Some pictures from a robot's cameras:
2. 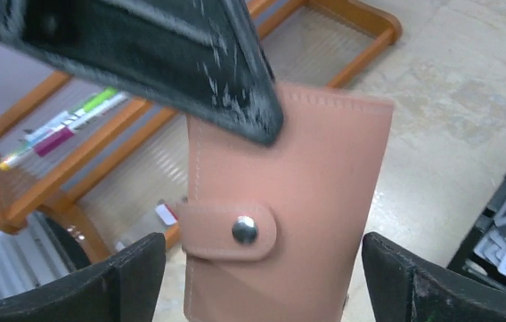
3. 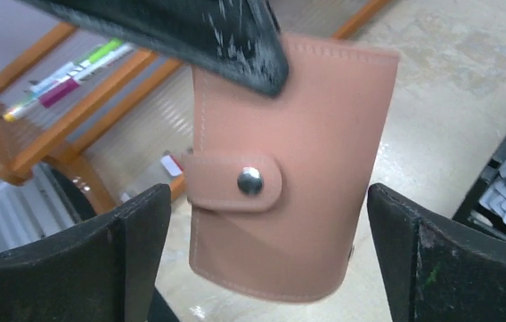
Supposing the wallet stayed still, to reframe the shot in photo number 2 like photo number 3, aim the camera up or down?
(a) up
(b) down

b

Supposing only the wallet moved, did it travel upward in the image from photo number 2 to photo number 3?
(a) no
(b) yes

b

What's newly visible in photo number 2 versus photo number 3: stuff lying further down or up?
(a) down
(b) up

b

